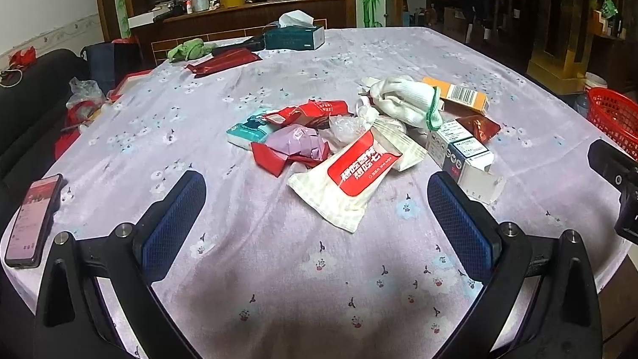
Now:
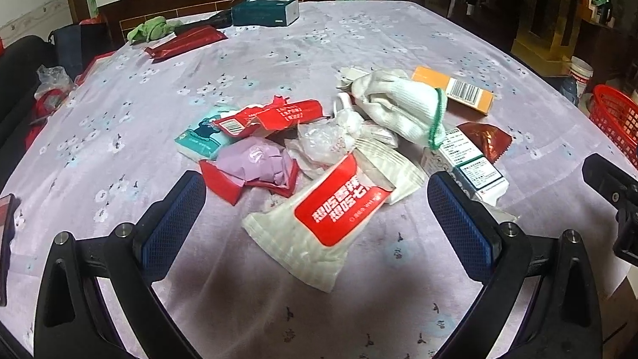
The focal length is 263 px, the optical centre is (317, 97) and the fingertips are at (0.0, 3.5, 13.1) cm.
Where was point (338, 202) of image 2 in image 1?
[360, 165]
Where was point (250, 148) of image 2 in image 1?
[294, 130]
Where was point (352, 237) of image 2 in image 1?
[370, 191]
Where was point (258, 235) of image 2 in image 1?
[299, 189]
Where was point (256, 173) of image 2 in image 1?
[298, 148]
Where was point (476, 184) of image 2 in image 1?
[466, 154]
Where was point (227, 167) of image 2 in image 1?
[276, 144]
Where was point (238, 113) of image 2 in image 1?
[281, 111]
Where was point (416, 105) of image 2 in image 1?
[418, 98]
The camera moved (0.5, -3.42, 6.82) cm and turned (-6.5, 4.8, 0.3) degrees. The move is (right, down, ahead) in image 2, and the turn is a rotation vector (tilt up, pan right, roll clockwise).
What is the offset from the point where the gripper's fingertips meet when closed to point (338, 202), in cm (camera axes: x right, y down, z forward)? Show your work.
Match in image 1: (360, 165)
Lens distortion: small
With the camera's turn undone = (360, 165) rotated by (6.5, -4.8, -0.3) degrees = (337, 133)
Shift in y = 133 - 202 = -69 px
Pixels from centre = 133 - 97 = 36 px
Depth = (focal length · move down - pixels from centre · move ahead) / shift = (263 · (-3.42) - 36 · 6.82) / (-69) = (-899.46 - 245.52) / (-69) = -1144.98 / (-69) = 16.6 cm
Right of the camera ≈ 1.4 cm
Down from the camera ≈ 7.0 cm
Offset = (right, down, depth) - fingertips = (1.4, 7.0, 16.6) - (0.0, 3.5, 13.1) = (1.4, 3.5, 3.5) cm
Between the fingers? no
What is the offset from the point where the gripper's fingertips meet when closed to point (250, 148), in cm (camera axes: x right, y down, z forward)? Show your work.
Match in image 1: (294, 130)
Lens distortion: small
With the camera's turn undone = (294, 130) rotated by (6.5, -4.8, -0.3) degrees = (272, 100)
Shift in y = 100 - 148 = -48 px
Pixels from centre = 100 - 97 = 3 px
Depth = (focal length · move down - pixels from centre · move ahead) / shift = (263 · (-3.42) - 3 · 6.82) / (-48) = (-899.46 - 20.46) / (-48) = -919.92 / (-48) = 19.2 cm
Right of the camera ≈ -5.1 cm
Down from the camera ≈ 3.9 cm
Offset = (right, down, depth) - fingertips = (-5.1, 3.9, 19.2) - (0.0, 3.5, 13.1) = (-5.1, 0.4, 6.1) cm
Between the fingers? no
